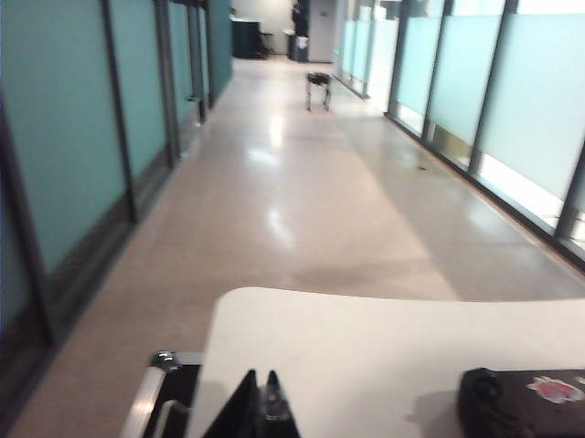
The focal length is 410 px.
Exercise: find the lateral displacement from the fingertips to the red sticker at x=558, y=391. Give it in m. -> 0.268 m right.
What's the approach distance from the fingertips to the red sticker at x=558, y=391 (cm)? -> 22.1 cm.
